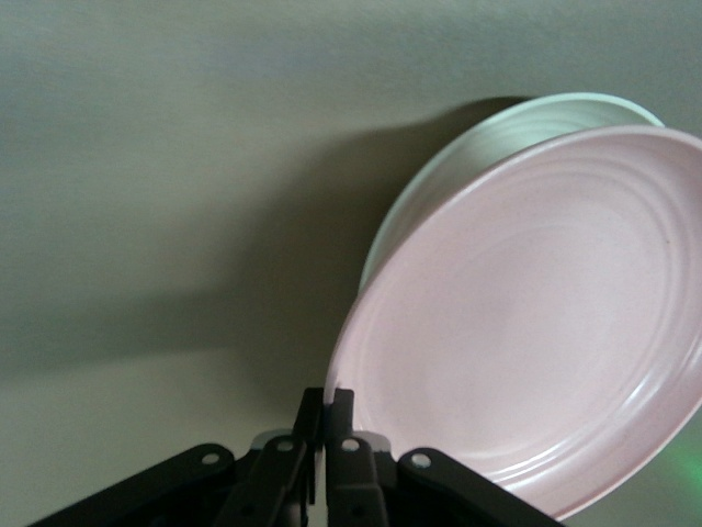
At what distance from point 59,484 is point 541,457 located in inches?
10.28

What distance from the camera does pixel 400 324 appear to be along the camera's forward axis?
0.159 meters

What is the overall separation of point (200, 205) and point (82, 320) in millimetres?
79

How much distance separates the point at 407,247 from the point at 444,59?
0.101 meters

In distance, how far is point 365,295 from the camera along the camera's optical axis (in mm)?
140

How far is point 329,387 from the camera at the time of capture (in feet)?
0.492

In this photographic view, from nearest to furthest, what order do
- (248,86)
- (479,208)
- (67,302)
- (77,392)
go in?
(479,208)
(248,86)
(67,302)
(77,392)

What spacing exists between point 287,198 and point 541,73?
13.4cm

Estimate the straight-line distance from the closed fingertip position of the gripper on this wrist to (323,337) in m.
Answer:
0.078

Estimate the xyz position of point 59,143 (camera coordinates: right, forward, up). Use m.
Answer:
(-0.115, 0.164, 0.049)

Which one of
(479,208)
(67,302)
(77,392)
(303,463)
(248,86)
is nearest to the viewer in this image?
(303,463)

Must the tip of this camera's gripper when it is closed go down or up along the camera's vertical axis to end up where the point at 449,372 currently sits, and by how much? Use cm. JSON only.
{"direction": "up", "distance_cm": 1.9}

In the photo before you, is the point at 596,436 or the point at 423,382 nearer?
the point at 423,382

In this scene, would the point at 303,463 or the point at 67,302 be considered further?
the point at 67,302

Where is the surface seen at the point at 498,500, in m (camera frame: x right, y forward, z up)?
(0.032, 0.095, -0.052)

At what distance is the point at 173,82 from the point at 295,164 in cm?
5.7

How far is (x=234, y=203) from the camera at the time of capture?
192 mm

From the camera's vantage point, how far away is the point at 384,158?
200 mm

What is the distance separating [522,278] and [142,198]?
0.161m

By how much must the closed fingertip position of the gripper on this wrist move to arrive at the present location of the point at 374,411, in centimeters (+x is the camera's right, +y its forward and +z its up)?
(1.8, 0.6, 0.5)

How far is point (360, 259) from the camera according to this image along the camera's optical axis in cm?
22.1

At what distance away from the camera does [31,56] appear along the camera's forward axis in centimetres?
15.0

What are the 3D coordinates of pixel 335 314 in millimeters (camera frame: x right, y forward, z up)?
(-11, 233, -25)

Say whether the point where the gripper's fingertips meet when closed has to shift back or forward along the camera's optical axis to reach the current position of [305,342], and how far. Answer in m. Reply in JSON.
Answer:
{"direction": "forward", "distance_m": 0.072}

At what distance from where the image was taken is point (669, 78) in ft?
0.723

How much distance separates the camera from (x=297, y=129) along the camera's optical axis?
184 millimetres

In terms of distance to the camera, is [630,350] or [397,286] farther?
[630,350]
